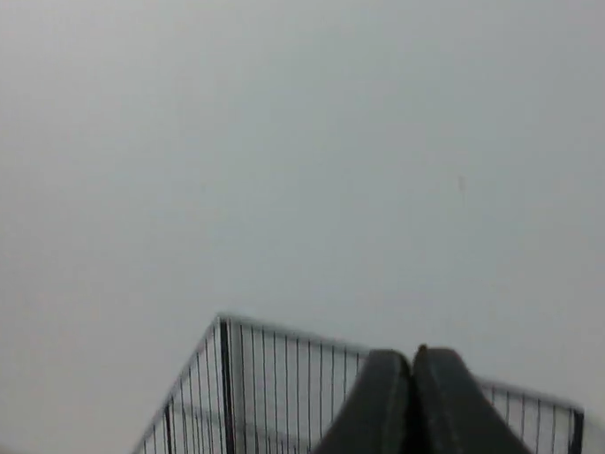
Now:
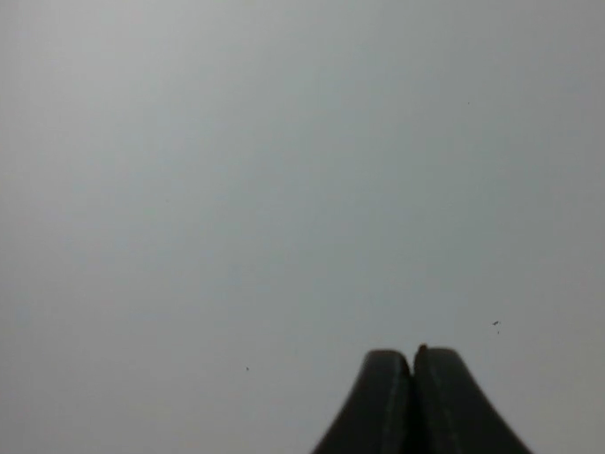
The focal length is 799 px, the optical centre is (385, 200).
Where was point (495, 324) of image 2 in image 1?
[458, 191]
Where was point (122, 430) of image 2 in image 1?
[65, 235]
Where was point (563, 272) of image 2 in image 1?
[537, 150]
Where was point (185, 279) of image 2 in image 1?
[122, 94]
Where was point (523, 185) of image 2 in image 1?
[506, 49]
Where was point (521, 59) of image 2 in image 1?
out of view
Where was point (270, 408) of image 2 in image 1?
[220, 236]
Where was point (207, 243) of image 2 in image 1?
[145, 58]
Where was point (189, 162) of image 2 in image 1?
out of view
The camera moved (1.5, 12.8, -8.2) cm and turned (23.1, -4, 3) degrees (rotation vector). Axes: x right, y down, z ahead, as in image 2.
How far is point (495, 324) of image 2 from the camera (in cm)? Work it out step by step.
Same point in image 1: (458, 191)
Lens distortion: small
Without the rotation = (458, 191) rotated by (-23.1, 4, -3) degrees = (532, 526)
Parallax in y = 526 - 324 = 202 px
Pixels from centre = 526 - 200 = 326 px
Depth = (focal length * move down - pixels from centre * move ahead) / parallax = (799 * 12.8 - 326 * (-8.2)) / 202 = (10227.2 - (-2673.2)) / 202 = 12900.4 / 202 = 63.9 cm
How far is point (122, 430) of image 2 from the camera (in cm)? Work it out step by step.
Same point in image 1: (65, 235)
Lens distortion: small
Without the rotation = (65, 235) rotated by (-23.1, 4, -3) degrees = (109, 595)
Parallax in y = 595 - 430 = 165 px
Pixels from centre = 595 - 200 = 395 px
Depth = (focal length * move down - pixels from centre * move ahead) / parallax = (799 * 12.8 - 395 * (-8.2)) / 165 = (10227.2 - (-3239)) / 165 = 13466.2 / 165 = 81.6 cm
